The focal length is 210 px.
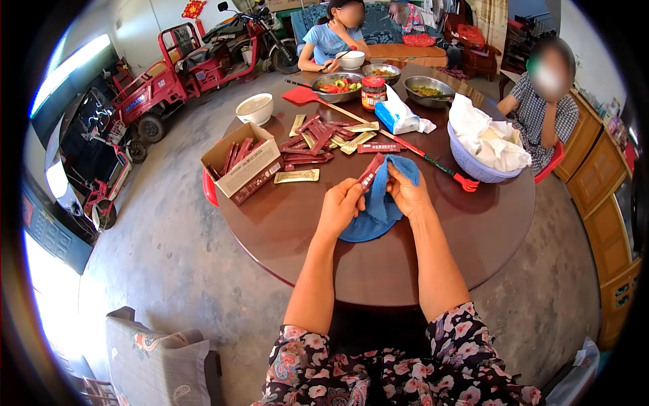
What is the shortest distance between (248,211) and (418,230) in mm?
416

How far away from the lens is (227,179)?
1.352 ft

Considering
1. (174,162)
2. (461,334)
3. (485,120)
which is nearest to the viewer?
(461,334)

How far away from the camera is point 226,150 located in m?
0.468

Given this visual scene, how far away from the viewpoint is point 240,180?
0.441 meters

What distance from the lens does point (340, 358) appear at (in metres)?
0.294

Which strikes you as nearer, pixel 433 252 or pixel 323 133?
pixel 433 252

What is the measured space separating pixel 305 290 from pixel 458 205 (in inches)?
17.86

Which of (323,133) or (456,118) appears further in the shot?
(323,133)

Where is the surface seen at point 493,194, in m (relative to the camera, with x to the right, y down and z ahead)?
(0.467, -0.032, 0.469)

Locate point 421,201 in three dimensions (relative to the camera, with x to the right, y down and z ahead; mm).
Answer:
(154, -7, 337)

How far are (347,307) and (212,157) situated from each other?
1.638 ft

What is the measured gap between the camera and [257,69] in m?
2.167

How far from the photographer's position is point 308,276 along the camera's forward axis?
32.4 centimetres

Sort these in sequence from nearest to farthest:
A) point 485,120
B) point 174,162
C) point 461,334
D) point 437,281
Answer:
1. point 461,334
2. point 437,281
3. point 485,120
4. point 174,162

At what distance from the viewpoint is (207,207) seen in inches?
50.71

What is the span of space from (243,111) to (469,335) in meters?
0.833

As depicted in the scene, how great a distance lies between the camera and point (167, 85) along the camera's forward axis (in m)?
1.404

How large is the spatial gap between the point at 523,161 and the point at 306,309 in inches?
22.30

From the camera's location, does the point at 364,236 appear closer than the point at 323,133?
Yes

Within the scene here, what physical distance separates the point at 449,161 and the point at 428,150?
0.068 m

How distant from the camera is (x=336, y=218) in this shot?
34.6 cm

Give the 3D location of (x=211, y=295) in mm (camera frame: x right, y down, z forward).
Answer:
(-715, 530, 977)
